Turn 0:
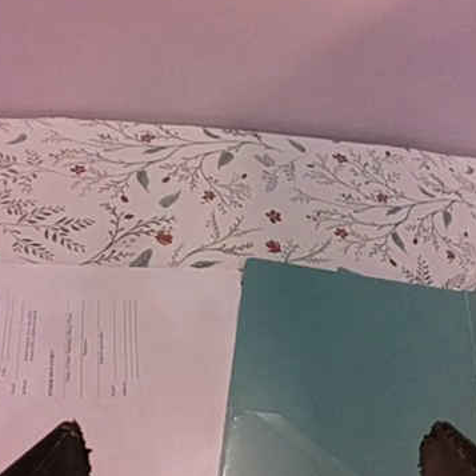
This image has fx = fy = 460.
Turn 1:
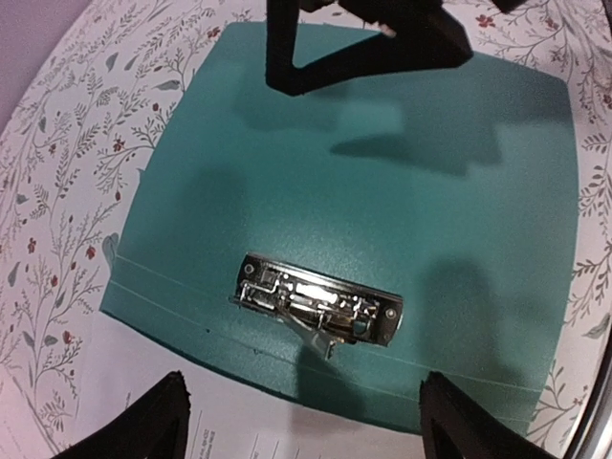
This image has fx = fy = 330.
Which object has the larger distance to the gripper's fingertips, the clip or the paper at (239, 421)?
the paper
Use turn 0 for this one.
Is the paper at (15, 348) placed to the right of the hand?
no
